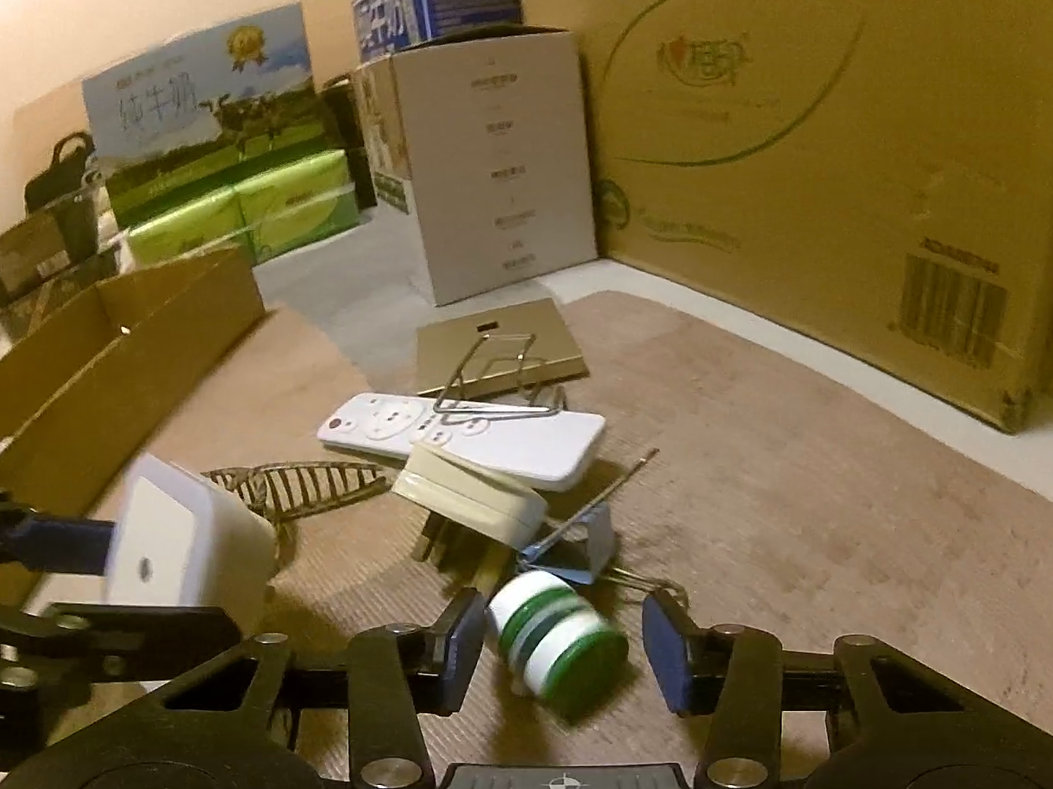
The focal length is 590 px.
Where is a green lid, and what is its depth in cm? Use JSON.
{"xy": [588, 669], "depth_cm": 14.5}
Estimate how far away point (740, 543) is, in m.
0.207
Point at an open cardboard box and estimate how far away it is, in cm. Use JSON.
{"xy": [92, 366], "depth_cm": 26.0}
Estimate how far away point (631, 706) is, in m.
0.163
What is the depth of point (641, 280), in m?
0.397
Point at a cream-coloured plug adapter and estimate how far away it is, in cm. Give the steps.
Pixel: (471, 504)
Endpoints: (405, 463), (540, 526)
Apparent span = sqrt((540 - 405)^2 + (526 - 463)^2) = 149 px
Actual span: about 5.0 cm
Depth = focal length * actual span / apparent span = 590 * 5.0 / 149 = 19.8 cm
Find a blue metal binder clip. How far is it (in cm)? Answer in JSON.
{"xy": [593, 540], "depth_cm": 18.9}
